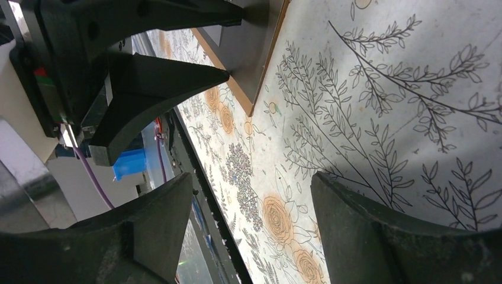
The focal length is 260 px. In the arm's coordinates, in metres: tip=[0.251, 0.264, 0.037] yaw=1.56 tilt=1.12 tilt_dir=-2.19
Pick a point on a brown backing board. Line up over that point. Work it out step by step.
Brown backing board: pixel (241, 55)
Spot straight below the gripper: (298, 164)
Offset right in the image ≈ -0.071 m
Offset up in the image ≈ 0.067 m
Image right, in the arm's axes = (cos(yaw), sin(yaw)) = (cos(1.56), sin(1.56)) = (0.011, 1.000)
Image up, in the arm's axes = (-sin(yaw), cos(yaw)) = (-1.000, 0.011)
Move = offset right × image right + offset up × image up = -0.071 × (0.011, 1.000) + 0.067 × (-1.000, 0.011) = (-0.068, -0.070) m
Goal = tip + move = (0.251, 0.264) + (-0.068, -0.070) = (0.183, 0.194) m
Distance to move = √((-0.068)² + (-0.070)²) = 0.098 m
Lined up before the move (within 0.02 m)? 0.098 ≥ 0.02, so no
